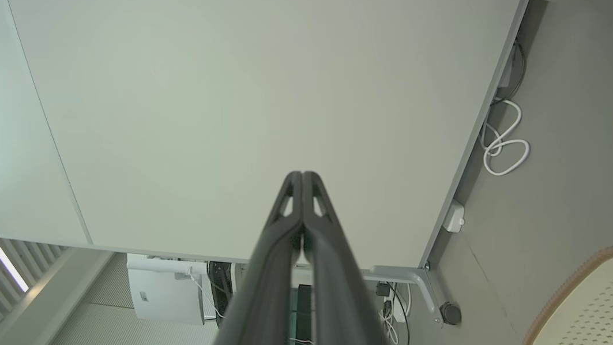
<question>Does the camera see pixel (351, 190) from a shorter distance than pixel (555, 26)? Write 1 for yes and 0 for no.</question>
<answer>0</answer>
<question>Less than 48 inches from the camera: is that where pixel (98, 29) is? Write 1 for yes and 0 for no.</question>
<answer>1</answer>
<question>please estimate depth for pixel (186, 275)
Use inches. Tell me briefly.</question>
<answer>The range from the camera to pixel (186, 275) is 50.7 inches.</answer>
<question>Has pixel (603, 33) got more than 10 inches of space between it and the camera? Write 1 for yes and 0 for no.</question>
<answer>1</answer>
